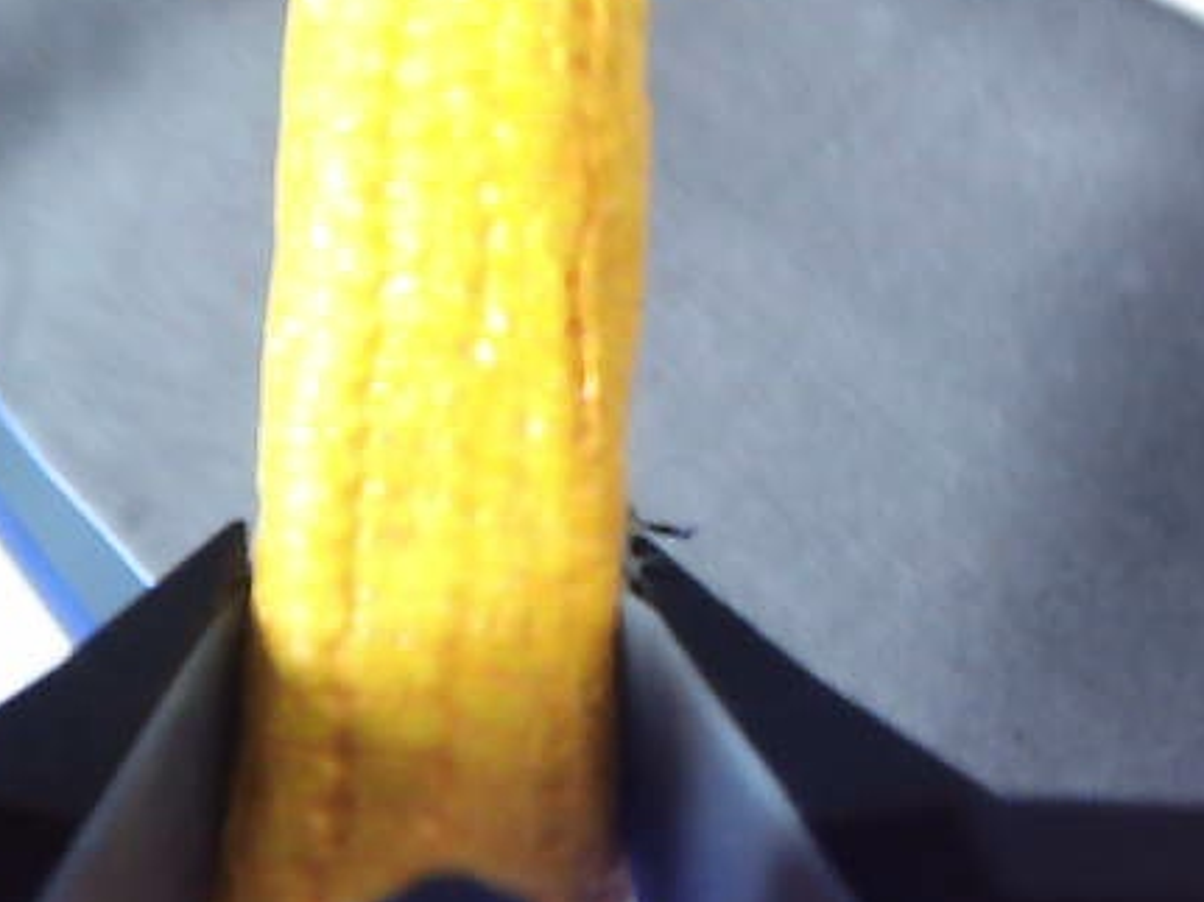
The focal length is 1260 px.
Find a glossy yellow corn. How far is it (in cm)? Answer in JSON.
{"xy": [467, 121], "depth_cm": 10.3}
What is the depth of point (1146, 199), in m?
0.292
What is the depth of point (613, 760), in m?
0.109
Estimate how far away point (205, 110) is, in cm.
39.0
